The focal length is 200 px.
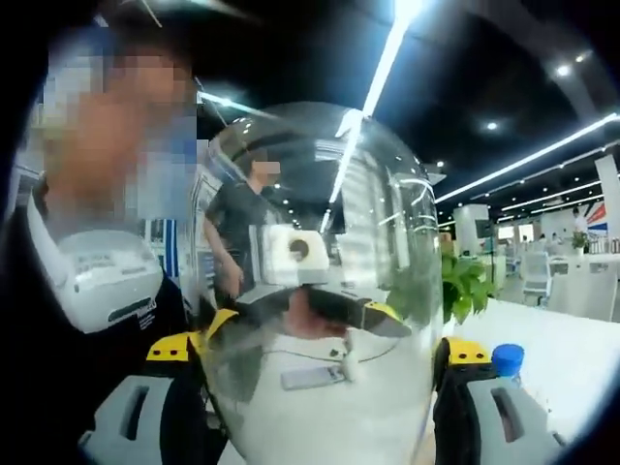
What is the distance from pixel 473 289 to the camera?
41.4 cm

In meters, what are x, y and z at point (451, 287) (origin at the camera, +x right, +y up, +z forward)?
(0.340, -0.123, 0.432)

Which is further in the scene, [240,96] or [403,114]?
[403,114]

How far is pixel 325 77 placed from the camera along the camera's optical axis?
66.20 inches

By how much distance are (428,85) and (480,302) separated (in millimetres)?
2383

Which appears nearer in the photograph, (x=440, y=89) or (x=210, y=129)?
(x=440, y=89)

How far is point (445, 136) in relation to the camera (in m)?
2.395

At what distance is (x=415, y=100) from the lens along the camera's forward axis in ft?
6.161

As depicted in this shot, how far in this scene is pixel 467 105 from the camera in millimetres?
1648

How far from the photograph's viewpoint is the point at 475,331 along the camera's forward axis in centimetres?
55.1

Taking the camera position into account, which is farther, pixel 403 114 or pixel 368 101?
pixel 403 114

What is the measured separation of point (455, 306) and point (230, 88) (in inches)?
107.05

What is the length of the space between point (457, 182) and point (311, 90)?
3532mm

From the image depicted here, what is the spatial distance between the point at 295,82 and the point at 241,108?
0.766 metres

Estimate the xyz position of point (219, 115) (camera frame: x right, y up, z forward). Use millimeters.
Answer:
(-1299, 1622, 2114)

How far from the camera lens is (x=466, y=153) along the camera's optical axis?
2.628 m

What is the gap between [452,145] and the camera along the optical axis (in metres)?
2.552
